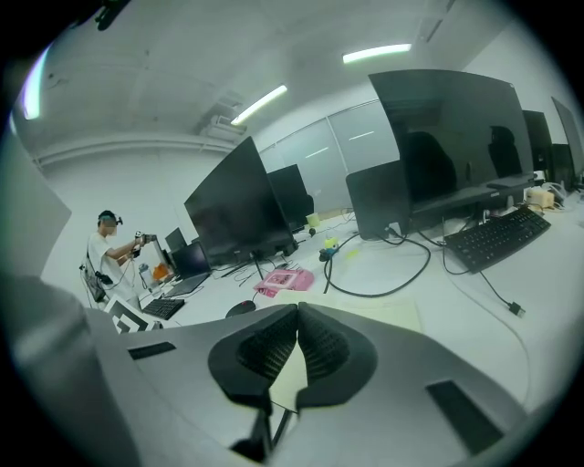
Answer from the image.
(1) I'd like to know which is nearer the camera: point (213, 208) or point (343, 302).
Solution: Point (343, 302).
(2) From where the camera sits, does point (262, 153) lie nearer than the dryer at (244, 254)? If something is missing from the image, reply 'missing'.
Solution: missing
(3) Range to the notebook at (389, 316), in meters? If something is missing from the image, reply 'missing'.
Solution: 0.192 m.
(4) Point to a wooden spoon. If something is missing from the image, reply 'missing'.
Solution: missing
